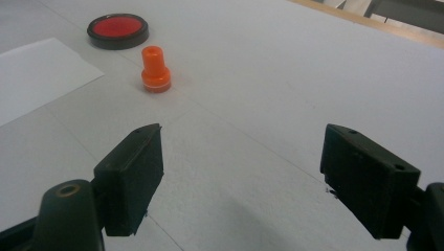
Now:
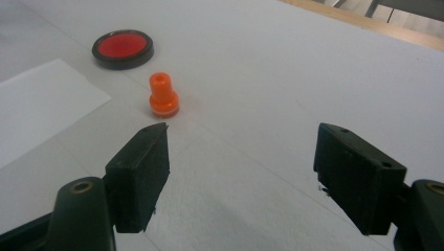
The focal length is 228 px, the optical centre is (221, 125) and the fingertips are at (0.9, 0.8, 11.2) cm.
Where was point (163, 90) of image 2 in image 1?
[156, 62]
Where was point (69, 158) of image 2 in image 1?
[59, 126]
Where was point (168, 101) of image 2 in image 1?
[159, 75]
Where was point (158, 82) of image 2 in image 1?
[150, 54]
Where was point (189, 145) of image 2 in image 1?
[179, 117]
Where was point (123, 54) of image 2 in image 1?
[117, 34]
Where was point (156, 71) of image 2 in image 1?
[149, 45]
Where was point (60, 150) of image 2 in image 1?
[50, 118]
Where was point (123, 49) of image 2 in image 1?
[117, 30]
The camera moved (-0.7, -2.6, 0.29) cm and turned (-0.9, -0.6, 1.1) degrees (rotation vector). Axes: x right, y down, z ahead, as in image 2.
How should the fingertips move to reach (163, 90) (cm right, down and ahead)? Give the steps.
In image 1: (156, 62)
Lens distortion: small
Corrected for the turn = (156, 62) rotated by (0.9, 0.6, -1.1) degrees = (157, 60)
Parallax in y = 60 - 90 = -30 px
Pixels from centre = 60 - 125 = -65 px
Depth = (focal length · move down - pixels from centre · move ahead) / parallax = (228 · (-2.6) - (-65) · 0.29) / (-30) = (-592.8 - (-18.85)) / (-30) = -573.95 / (-30) = 19.1 cm
Right of the camera = (x - centre x) · depth / focal length = (163 - 221) · 19.1 / 228 = -4.9 cm
Down from the camera = (y - centre y) · depth / focal length = (90 - 125) · 19.1 / 228 = -2.9 cm
From the fingertips = (right, down, depth) - fingertips = (-4.9, -2.9, 19.1) - (0.9, 0.8, 11.2) = (-5.8, -3.7, 7.9) cm
Would the fingertips close on that exact spot? no
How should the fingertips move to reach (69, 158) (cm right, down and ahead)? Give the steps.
In image 1: (59, 126)
Lens distortion: small
Corrected for the turn = (59, 126) rotated by (0.9, 0.6, -1.1) degrees = (63, 125)
Parallax in y = 125 - 158 = -33 px
Pixels from centre = 125 - 125 = 0 px
Depth = (focal length · move down - pixels from centre · move ahead) / parallax = (228 · (-2.6) - 0 · 0.29) / (-33) = (-592.8 - 0) / (-33) = -592.8 / (-33) = 18.0 cm
Right of the camera = (x - centre x) · depth / focal length = (69 - 221) · 18.0 / 228 = -12.0 cm
Down from the camera = (y - centre y) · depth / focal length = (158 - 125) · 18.0 / 228 = 2.6 cm
From the fingertips = (right, down, depth) - fingertips = (-12.0, 2.6, 18.0) - (0.9, 0.8, 11.2) = (-12.9, 1.8, 6.8) cm
Would the fingertips close on that exact spot? no
